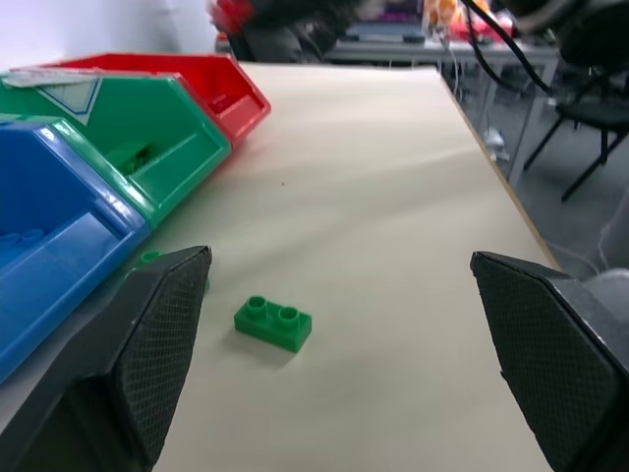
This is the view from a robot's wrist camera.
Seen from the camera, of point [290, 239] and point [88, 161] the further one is point [290, 239].
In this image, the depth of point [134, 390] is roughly 60 millimeters.
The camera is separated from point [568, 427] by 65 millimeters.
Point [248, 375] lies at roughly 158 millimeters from the camera.
